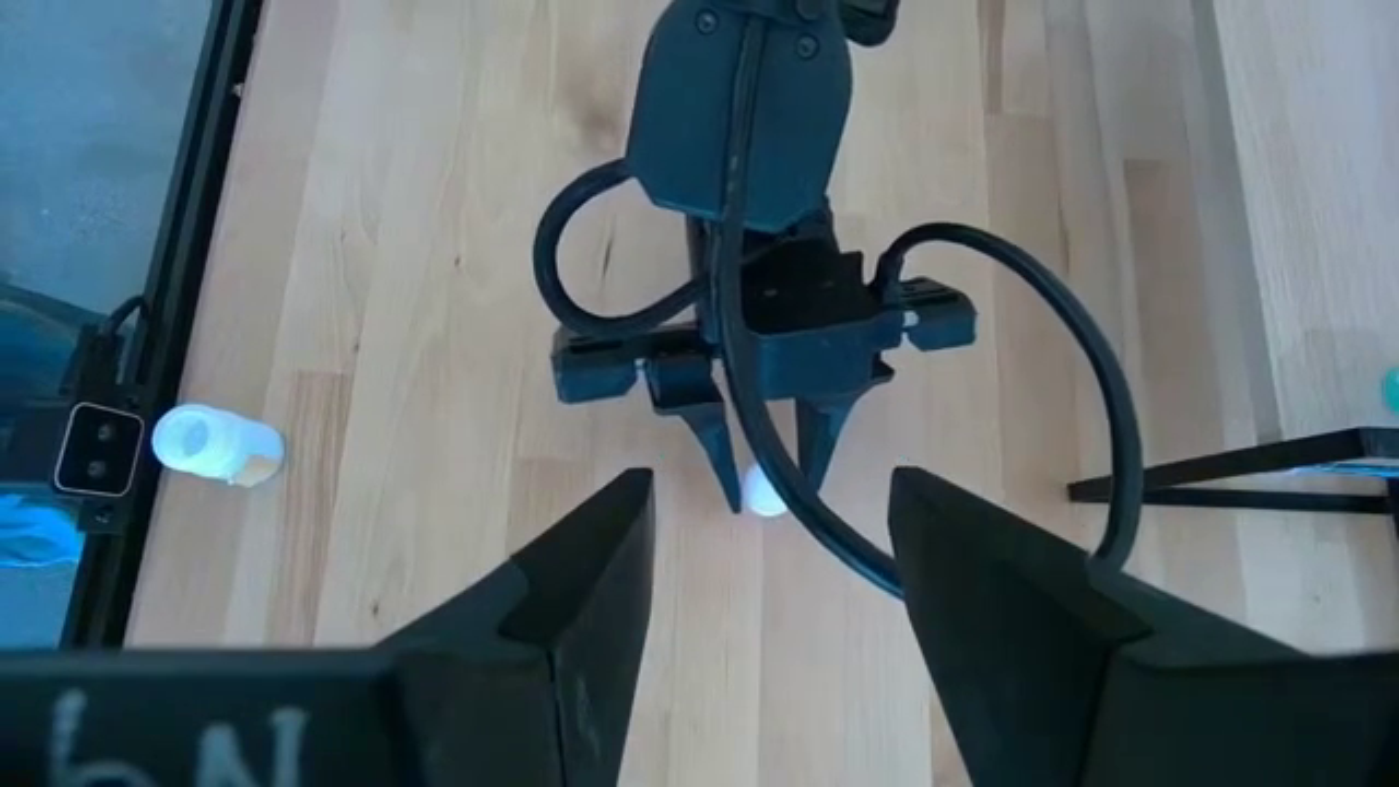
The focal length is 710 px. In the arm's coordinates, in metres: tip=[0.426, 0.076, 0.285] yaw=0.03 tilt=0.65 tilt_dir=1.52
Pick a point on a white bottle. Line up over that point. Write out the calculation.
White bottle: at (210, 444)
Where the gripper would land: (688, 571)
Error right in the image ≈ -0.230 m
Error up in the image ≈ 0.055 m
Image right, in the arm's axes = (cos(yaw), sin(yaw)) = (cos(0.03), sin(0.03)) = (1.000, 0.030)
Image up, in the arm's axes = (-sin(yaw), cos(yaw)) = (-0.030, 1.000)
Move = error right × image right + error up × image up = -0.230 × (1.000, 0.030) + 0.055 × (-0.030, 1.000) = (-0.232, 0.048) m
Goal = tip + move = (0.426, 0.076) + (-0.232, 0.048) = (0.194, 0.124) m
Length of the move = √((-0.232)² + 0.048²) = 0.237 m
Lined up already (within 0.02 m)? 0.237 ≥ 0.02, so no
